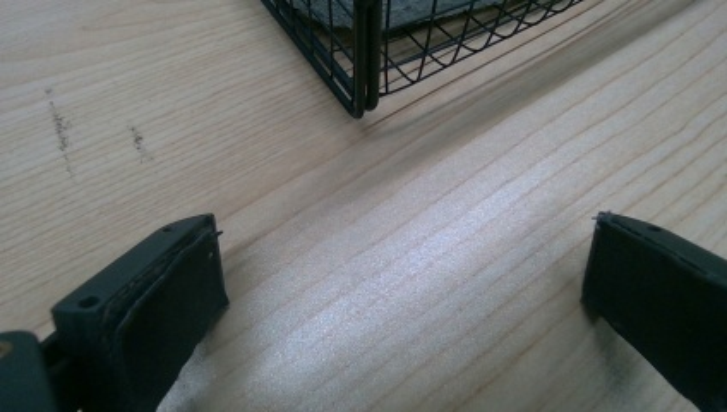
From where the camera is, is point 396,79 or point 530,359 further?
point 396,79

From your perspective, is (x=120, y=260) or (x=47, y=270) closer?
(x=120, y=260)

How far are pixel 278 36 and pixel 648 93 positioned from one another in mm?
133

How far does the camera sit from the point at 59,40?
138mm

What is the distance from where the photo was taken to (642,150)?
11.6 centimetres

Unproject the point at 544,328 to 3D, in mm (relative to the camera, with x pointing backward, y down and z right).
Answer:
(-92, 30, 45)

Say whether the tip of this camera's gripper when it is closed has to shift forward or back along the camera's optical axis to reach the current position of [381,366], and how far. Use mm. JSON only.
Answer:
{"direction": "back", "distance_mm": 25}

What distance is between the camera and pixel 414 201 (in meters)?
0.11

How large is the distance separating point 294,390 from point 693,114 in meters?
0.15

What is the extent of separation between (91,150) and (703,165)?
7.48 inches

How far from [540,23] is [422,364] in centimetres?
13.3

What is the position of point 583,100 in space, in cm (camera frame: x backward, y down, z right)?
(-12.5, -3.6, 7.4)

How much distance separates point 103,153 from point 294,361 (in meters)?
0.09

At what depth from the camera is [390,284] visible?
9.7cm

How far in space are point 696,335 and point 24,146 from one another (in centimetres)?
17.7

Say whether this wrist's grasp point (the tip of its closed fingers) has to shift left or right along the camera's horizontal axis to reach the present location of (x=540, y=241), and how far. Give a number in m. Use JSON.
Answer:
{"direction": "right", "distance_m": 0.039}

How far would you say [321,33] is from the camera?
138 millimetres

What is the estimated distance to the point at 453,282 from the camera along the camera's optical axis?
0.10 metres

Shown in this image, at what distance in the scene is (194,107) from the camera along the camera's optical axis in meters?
0.12

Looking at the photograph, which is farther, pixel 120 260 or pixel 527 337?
pixel 527 337

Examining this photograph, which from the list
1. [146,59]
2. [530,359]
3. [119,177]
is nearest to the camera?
[530,359]

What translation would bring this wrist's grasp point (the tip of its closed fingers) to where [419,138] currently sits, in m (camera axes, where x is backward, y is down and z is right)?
(-0.005, -0.029, 0.008)

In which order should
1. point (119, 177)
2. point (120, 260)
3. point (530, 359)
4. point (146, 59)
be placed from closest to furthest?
point (120, 260), point (530, 359), point (119, 177), point (146, 59)

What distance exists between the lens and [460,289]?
9.7 cm

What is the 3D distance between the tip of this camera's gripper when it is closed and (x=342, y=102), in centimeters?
4.4

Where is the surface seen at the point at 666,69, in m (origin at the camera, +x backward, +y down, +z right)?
(-0.131, -0.049, 0.107)

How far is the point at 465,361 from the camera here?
89 millimetres
